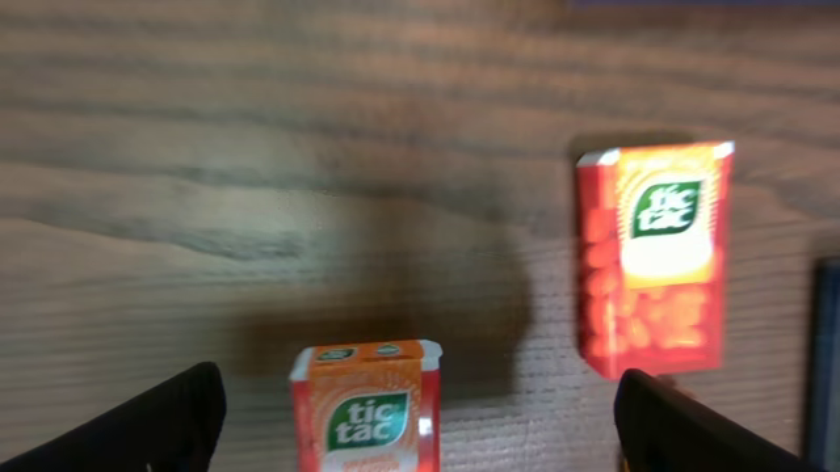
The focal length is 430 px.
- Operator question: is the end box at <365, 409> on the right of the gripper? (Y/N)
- N.
